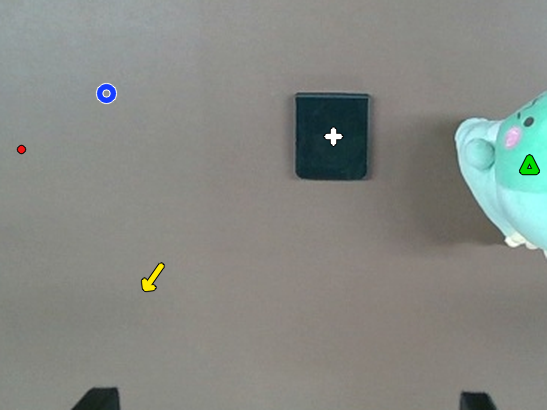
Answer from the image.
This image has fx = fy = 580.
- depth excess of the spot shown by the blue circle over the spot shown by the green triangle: 19.7 centimeters
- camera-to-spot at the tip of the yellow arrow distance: 63.5 centimeters
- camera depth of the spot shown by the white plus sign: 56.8 centimeters
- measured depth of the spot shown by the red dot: 62.1 centimeters
